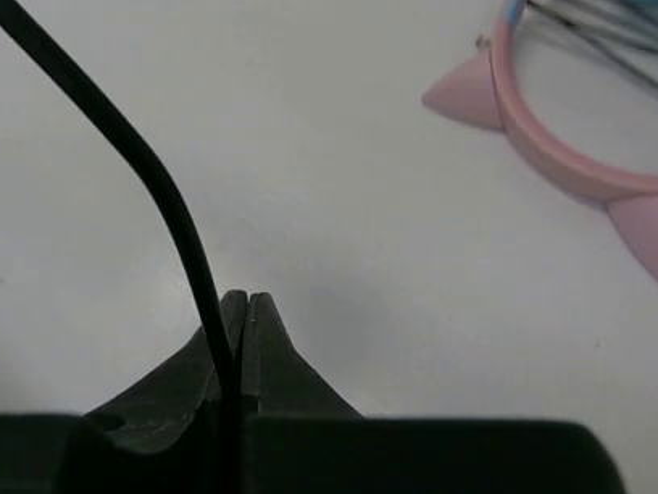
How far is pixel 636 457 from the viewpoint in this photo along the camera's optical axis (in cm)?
30.4

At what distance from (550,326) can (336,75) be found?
0.202m

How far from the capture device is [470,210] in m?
0.362

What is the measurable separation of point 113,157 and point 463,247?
22.8 cm

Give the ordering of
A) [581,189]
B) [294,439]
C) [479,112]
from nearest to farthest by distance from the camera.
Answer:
1. [294,439]
2. [581,189]
3. [479,112]

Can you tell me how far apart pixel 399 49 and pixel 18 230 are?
27.3 cm

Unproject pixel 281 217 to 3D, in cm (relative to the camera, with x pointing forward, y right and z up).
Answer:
(37.3, -2.9, 1.8)

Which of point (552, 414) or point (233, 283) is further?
point (233, 283)

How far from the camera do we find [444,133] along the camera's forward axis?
0.384 meters

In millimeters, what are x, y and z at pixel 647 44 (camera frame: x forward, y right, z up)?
(389, 189, 121)

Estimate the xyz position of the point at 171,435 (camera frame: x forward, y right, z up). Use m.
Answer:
(0.068, -0.017, -0.020)

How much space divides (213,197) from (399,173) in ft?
0.369

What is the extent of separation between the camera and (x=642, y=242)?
33.5 centimetres

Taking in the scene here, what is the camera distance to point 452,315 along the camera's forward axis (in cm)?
33.9

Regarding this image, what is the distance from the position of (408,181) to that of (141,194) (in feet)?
0.543

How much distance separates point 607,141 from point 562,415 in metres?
0.158

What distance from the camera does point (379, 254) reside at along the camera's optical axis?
357 millimetres

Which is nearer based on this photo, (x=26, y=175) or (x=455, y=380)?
(x=455, y=380)

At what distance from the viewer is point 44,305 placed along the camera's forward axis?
367 millimetres

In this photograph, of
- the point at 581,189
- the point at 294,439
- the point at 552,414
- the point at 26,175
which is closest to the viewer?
the point at 294,439

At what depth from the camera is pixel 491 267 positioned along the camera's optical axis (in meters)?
0.347

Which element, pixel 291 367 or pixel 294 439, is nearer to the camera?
pixel 294 439

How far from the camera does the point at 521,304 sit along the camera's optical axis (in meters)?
0.338
